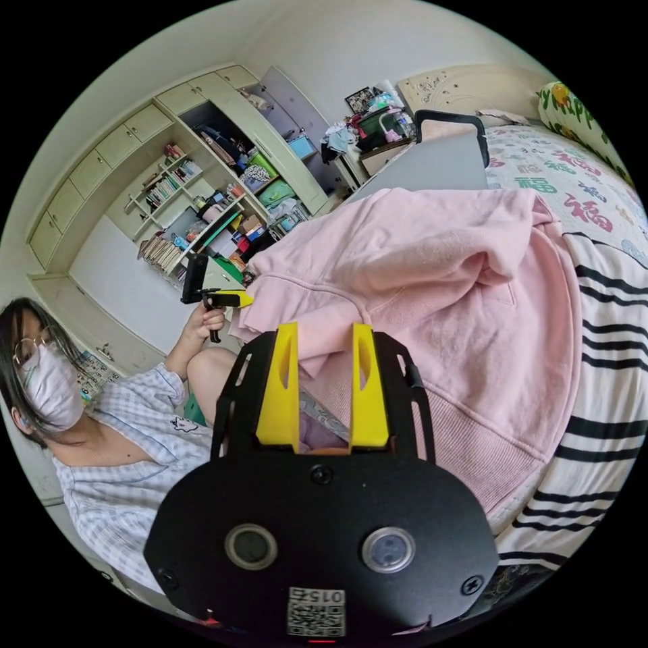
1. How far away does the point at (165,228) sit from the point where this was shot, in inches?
67.3
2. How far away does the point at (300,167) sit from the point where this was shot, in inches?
79.7
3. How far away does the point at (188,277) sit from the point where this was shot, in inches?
13.9
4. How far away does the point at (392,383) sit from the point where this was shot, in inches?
3.0
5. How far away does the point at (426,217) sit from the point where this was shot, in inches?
8.3
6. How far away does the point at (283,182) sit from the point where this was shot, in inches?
79.2
